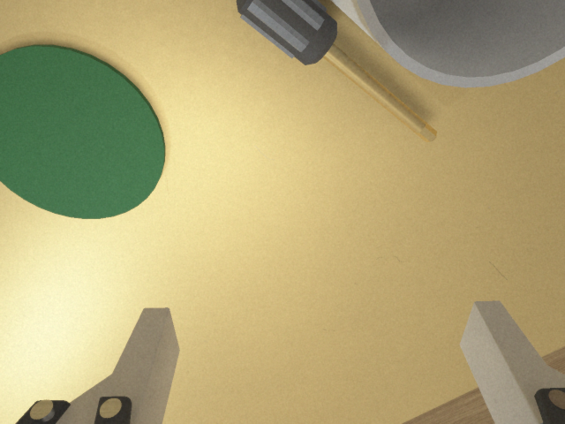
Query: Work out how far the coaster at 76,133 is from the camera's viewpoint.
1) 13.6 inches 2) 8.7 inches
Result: 2
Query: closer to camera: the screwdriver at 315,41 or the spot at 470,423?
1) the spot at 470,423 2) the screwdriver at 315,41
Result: 2
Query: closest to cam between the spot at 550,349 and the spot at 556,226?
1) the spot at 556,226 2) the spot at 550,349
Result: 1
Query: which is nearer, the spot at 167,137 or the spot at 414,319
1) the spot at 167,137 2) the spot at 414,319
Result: 1
